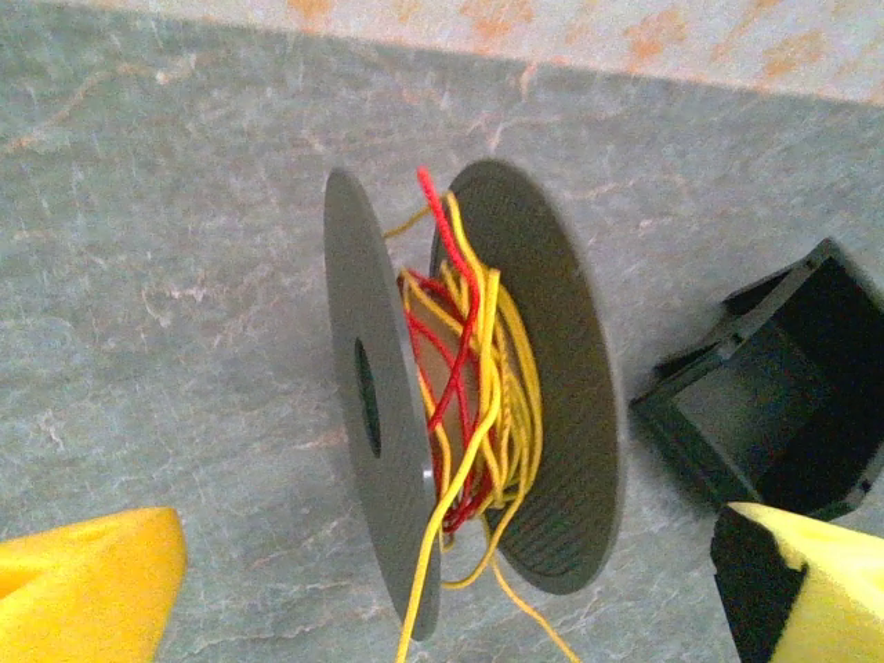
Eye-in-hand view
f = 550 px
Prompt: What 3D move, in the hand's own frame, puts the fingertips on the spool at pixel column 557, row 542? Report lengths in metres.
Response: right by 0.039; down by 0.073; forward by 0.067

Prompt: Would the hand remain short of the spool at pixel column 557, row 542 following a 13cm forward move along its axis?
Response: No

